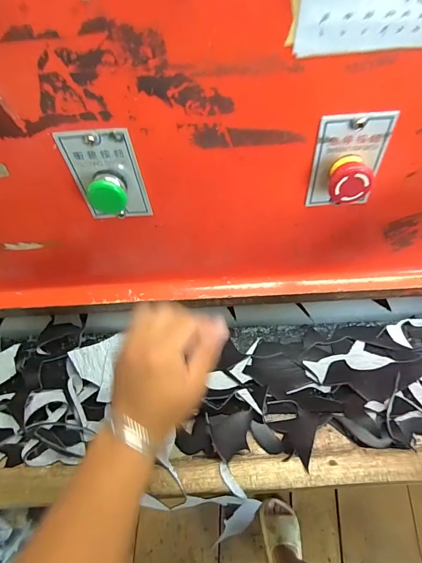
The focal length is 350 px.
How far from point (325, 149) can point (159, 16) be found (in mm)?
155

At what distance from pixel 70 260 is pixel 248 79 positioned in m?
0.447

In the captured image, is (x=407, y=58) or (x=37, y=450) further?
(x=37, y=450)

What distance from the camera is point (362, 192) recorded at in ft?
1.033

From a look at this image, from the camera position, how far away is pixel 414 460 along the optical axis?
36.6 cm

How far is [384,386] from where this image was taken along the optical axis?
442mm

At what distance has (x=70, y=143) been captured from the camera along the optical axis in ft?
1.012

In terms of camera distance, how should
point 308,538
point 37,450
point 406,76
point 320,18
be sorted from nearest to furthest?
point 320,18
point 406,76
point 37,450
point 308,538

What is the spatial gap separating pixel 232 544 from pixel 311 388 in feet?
3.003

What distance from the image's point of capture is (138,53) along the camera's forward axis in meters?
0.256

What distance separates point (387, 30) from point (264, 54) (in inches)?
3.11

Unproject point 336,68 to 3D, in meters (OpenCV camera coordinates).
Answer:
(0.089, -0.147, 0.263)

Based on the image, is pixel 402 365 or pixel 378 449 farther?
pixel 402 365

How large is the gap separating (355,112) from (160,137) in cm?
15.5

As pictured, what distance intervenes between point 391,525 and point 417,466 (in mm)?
964

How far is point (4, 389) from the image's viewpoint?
1.650 ft

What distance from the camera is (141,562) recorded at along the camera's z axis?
1.017 meters

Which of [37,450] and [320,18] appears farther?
[37,450]

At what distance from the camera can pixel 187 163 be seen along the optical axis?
0.326 meters

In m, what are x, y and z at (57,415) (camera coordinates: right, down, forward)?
(-0.201, 0.179, 0.453)

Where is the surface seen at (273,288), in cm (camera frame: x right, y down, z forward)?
(8.1, 1.2, 45.2)

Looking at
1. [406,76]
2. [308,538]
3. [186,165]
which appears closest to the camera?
[406,76]

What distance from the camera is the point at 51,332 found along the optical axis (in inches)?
21.04
